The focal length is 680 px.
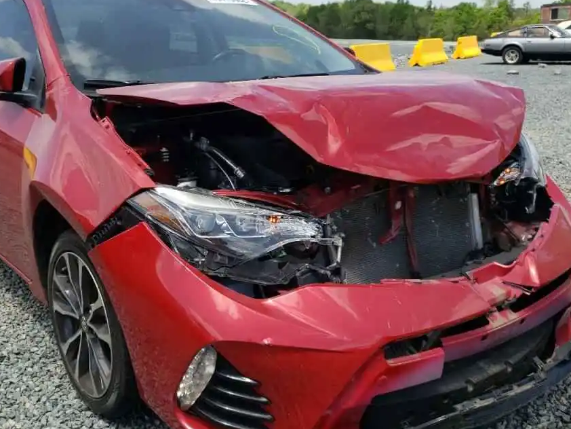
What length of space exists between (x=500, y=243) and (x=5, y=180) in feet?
6.99

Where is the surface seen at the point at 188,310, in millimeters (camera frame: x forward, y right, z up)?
(2005, -288, -283)

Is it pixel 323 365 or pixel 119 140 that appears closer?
pixel 323 365

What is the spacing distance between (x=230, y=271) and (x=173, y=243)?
7.9 inches

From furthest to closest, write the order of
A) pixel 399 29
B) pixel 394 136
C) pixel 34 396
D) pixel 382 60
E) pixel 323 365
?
pixel 399 29 → pixel 382 60 → pixel 34 396 → pixel 394 136 → pixel 323 365

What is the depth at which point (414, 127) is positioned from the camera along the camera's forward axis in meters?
2.35

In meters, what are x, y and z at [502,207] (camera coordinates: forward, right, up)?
(2.73, 0.85, 0.03)

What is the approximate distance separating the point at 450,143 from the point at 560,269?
59 centimetres

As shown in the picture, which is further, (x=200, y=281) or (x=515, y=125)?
(x=515, y=125)

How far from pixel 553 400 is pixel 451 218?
2.96 feet

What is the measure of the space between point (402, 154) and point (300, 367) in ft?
2.55

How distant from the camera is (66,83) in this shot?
108 inches

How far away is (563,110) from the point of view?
411 inches

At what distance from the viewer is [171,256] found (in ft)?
6.76

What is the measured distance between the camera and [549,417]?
8.83 feet

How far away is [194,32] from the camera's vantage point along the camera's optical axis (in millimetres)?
3370

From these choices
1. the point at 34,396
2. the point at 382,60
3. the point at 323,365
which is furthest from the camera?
the point at 382,60

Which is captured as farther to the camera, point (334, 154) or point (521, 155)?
point (521, 155)

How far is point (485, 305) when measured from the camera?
2143 millimetres

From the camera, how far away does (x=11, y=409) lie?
2.67m

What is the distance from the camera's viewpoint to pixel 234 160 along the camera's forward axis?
2592 millimetres

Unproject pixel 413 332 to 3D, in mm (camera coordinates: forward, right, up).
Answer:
(1979, 365, -336)

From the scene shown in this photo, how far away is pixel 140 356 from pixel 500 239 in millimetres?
1397
